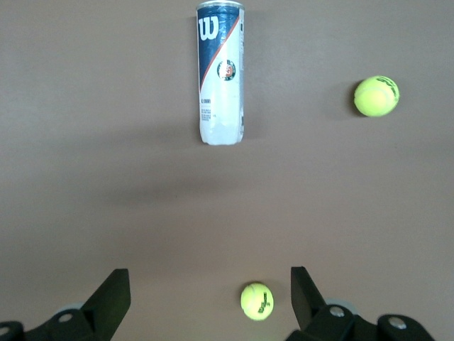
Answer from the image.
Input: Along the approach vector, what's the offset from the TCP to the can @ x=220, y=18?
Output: Something like 261 mm.
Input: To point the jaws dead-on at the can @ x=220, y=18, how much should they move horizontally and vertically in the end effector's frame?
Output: It's 1 mm to the right and 253 mm up.
